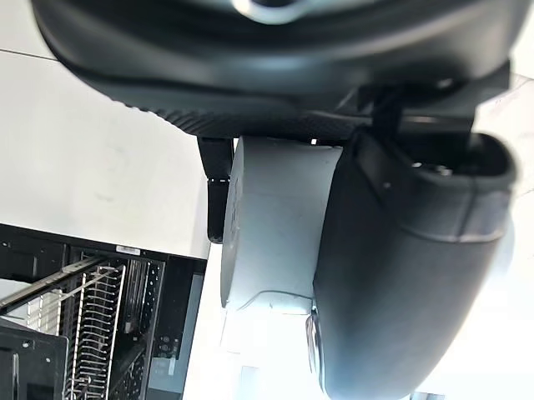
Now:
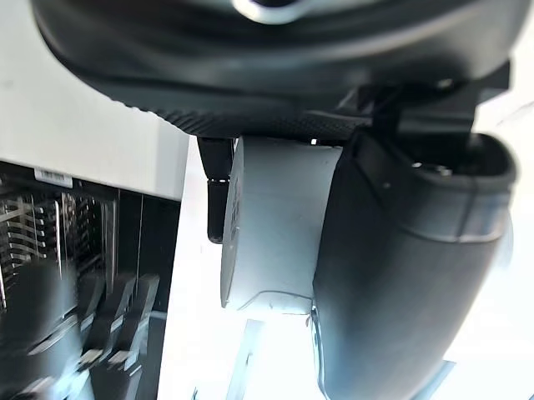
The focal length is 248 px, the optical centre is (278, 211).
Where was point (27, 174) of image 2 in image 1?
[111, 248]
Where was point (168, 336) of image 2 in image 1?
[193, 353]
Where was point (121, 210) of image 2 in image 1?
[168, 269]
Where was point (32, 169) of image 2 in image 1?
[115, 245]
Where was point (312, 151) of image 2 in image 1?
on the gripper
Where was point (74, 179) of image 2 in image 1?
[141, 250]
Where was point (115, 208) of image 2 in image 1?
[164, 268]
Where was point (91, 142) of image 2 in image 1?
[156, 228]
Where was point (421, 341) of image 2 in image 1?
on the gripper
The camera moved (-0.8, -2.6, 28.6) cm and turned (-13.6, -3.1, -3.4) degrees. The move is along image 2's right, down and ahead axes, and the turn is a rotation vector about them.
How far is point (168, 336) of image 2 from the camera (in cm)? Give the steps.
Same point in image 1: (193, 353)
Lens distortion: small
Corrected for the turn = (193, 353) rotated by (13.6, 3.1, 3.4) degrees = (209, 277)
Parallax in y = 277 − 336 = -59 px
Pixels from centre = 277 − 211 = 66 px
Depth = (focal length × move down − pixels from centre × move ahead) ÷ parallax = (248 × (-2.6) − 66 × 28.6) ÷ (-59) = (-644.8 − 1887.6) ÷ (-59) = -2532.4 ÷ (-59) = 42.9 cm
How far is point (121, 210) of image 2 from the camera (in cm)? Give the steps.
Same point in image 1: (168, 269)
Lens distortion: small
Corrected for the turn = (168, 269) rotated by (13.6, 3.1, 3.4) degrees = (185, 203)
Parallax in x = 185 − 121 = 64 px
Pixels from centre = 185 − 278 = -93 px
Depth = (focal length × move right − pixels from centre × move ahead) ÷ parallax = (248 × (-0.8) − (-93) × 28.6) ÷ 64 = (-198.4 − (-2659.8)) ÷ 64 = 2461.4 ÷ 64 = 38.5 cm
